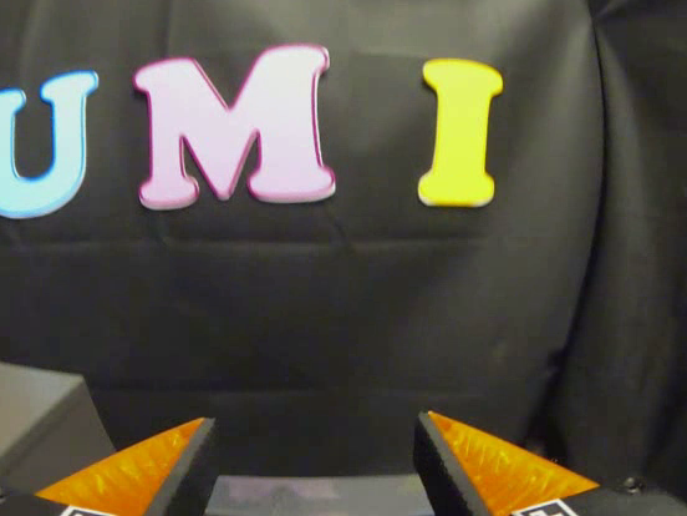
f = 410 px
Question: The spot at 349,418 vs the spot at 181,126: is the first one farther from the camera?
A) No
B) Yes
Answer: B

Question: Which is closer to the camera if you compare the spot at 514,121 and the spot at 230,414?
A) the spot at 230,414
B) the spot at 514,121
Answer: B

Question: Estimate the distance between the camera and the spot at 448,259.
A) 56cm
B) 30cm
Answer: A

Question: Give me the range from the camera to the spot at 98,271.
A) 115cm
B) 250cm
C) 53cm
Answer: C

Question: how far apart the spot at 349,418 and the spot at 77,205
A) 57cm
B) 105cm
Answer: A

